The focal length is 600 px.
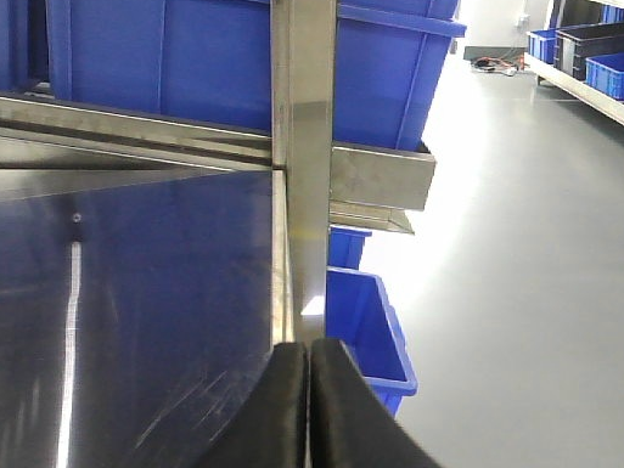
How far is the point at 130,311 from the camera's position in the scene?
401 mm

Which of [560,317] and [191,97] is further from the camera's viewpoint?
[560,317]

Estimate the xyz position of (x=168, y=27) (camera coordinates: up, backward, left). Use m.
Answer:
(0.231, -0.674, 0.160)

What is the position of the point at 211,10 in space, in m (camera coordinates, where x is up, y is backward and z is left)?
(0.246, -0.665, 0.111)

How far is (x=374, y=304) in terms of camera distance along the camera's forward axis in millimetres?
1230

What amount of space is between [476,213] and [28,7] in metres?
2.025

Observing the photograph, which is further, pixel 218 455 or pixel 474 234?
pixel 474 234

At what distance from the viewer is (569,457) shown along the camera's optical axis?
131.9 cm

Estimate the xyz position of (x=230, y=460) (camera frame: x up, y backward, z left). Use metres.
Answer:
(-0.028, -0.076, 0.010)

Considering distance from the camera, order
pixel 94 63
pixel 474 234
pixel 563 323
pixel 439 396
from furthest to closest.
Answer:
1. pixel 474 234
2. pixel 563 323
3. pixel 439 396
4. pixel 94 63

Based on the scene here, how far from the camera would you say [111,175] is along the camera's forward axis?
0.630m

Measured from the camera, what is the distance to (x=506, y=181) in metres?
2.755

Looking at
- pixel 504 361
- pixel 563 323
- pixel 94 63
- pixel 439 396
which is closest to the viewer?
pixel 94 63

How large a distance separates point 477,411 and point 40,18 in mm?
1226

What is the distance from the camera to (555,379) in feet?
5.072

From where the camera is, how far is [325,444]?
0.087 meters

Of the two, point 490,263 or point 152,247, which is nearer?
point 152,247

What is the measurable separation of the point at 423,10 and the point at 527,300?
138.8 centimetres

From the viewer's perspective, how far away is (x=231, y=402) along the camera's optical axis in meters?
0.327

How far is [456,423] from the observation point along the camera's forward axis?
55.47 inches

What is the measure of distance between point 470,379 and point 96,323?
1.314 m

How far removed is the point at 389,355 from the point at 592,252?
1.380 meters

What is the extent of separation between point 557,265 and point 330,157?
1.666 meters
